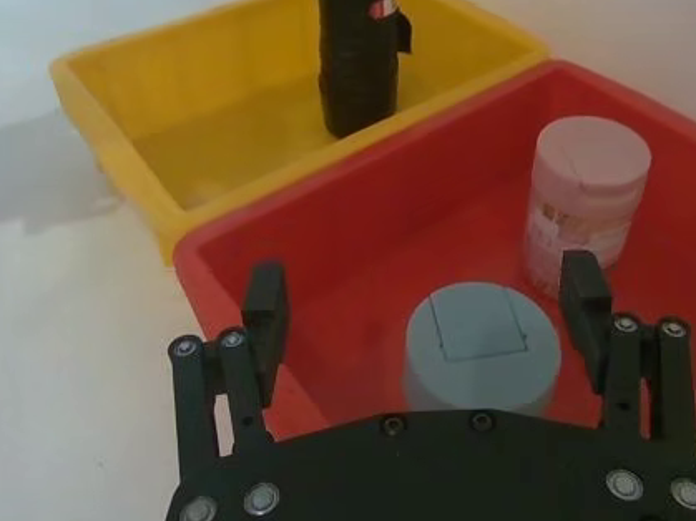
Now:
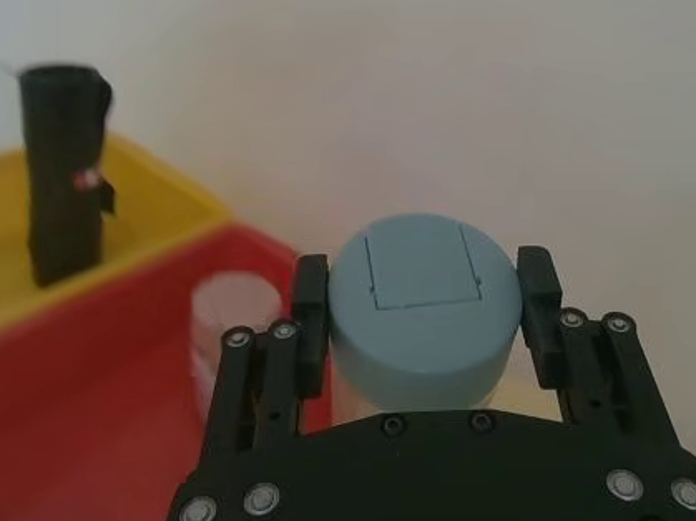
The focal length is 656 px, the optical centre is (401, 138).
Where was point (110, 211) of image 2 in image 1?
[407, 51]
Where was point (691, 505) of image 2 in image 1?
on the gripper
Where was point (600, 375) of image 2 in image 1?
on the gripper
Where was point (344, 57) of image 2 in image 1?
out of view
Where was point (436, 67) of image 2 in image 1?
out of view
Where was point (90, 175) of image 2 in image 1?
[387, 2]
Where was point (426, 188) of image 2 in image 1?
out of view
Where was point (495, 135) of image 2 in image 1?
out of view
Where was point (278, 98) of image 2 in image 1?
out of view
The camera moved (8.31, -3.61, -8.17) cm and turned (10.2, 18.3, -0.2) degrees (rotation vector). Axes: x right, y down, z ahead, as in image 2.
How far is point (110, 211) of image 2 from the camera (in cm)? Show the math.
Same point in image 1: (407, 51)
Lens distortion: small
With the camera's turn undone = (407, 51) rotated by (-10.2, -18.3, 0.2) degrees = (191, 168)
Disparity in x = 191 - 110 = 81 px
Pixels from centre = 191 - 401 = -210 px
Depth = (focal length * move right - pixels from centre * move ahead) / disparity = (656 * 8.31 - (-210) * (-8.17)) / 81 = (5451.36 - 1715.7) / 81 = 3735.66 / 81 = 46.1 cm
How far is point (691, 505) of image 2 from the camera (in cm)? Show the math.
Same point in image 1: it moves with the camera, so can't triangulate
Estimated depth: about 9.9 cm
